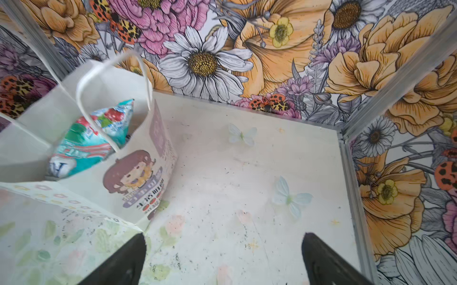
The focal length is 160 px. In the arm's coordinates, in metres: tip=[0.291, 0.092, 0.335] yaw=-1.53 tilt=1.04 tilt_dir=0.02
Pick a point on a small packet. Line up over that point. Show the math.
Small packet: pixel (83, 149)
Where the gripper would land: (216, 256)
Error right in the picture: about -0.196 m
Error up in the picture: about 0.122 m
Picture right, in the arm's axes = (cos(yaw), sin(yaw)) = (cos(-1.53), sin(-1.53)) = (0.041, -0.999)
Picture up, in the arm's axes = (-sin(yaw), cos(yaw)) = (0.999, 0.041)
Move = error right * picture right + error up * picture up = -0.196 * (0.041, -0.999) + 0.122 * (0.999, 0.041) = (0.114, 0.201) m
New position = tip + move = (0.291, 0.092) + (0.114, 0.201) = (0.405, 0.293) m
Length of the move = sqrt(0.114^2 + 0.201^2) = 0.231 m
Lined up to begin with (within 0.02 m)? 0.231 >= 0.02, so no
